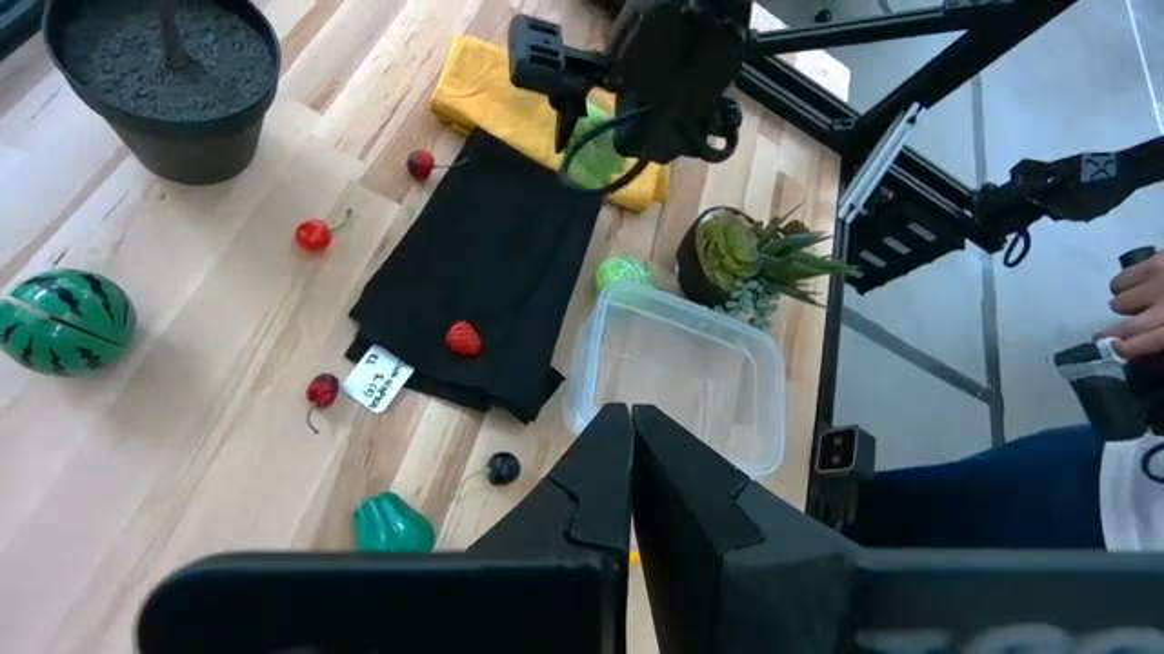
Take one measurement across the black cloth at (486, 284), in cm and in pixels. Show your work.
Physical span ~ 14.6 cm
Edges: (405, 238), (559, 327)
Span in the image = sqrt((559 - 405)**2 + (327 - 238)**2) = 178 px
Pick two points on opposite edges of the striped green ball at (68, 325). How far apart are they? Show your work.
Physical span ~ 6.0 cm
Edges: (68, 269), (68, 375)
Span in the image = 375 - 269 = 106 px
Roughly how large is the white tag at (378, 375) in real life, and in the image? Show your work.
Physical span ~ 4.1 cm
Edges: (360, 402), (393, 356)
Span in the image = sqrt((393 - 360)**2 + (402 - 356)**2) = 57 px
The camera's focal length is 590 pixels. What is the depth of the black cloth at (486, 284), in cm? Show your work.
Distance = focal length * physical span / span in the image = 590 * 14.6 / 178 = 48.4 cm
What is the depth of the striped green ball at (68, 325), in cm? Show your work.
Distance = focal length * physical span / span in the image = 590 * 6.0 / 106 = 33.4 cm
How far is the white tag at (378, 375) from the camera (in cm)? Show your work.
Distance = focal length * physical span / span in the image = 590 * 4.1 / 57 = 42.4 cm
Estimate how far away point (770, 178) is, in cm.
71.3
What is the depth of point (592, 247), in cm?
56.2
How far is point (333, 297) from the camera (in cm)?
44.5
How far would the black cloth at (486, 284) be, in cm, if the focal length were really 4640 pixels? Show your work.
Distance = focal length * physical span / span in the image = 4640 * 14.6 / 178 = 380.6 cm
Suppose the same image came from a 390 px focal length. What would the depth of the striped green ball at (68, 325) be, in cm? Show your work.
Distance = focal length * physical span / span in the image = 390 * 6.0 / 106 = 22.1 cm
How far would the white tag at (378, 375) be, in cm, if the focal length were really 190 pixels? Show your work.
Distance = focal length * physical span / span in the image = 190 * 4.1 / 57 = 13.7 cm
